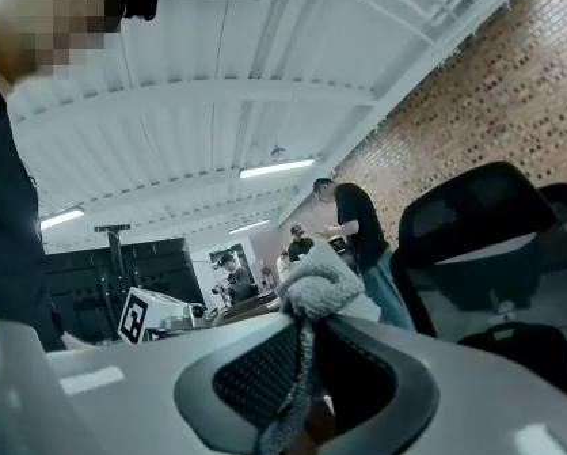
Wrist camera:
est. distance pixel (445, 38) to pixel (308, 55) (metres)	1.46
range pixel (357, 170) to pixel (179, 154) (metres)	2.63
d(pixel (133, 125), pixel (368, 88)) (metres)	2.92
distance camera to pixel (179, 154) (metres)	2.51
